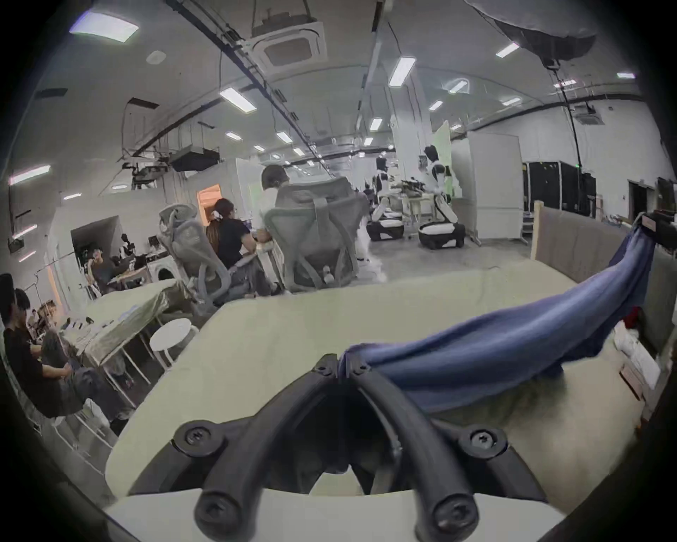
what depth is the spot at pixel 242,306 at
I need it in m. 0.99
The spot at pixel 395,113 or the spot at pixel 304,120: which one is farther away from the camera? spot at pixel 304,120
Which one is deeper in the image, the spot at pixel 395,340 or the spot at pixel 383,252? spot at pixel 383,252
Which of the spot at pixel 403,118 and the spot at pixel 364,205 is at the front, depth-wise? spot at pixel 364,205
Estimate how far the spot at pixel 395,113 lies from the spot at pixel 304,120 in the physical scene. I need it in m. 3.29
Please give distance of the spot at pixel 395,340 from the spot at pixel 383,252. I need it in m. 2.50
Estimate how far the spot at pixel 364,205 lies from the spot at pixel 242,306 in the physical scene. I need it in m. 0.83
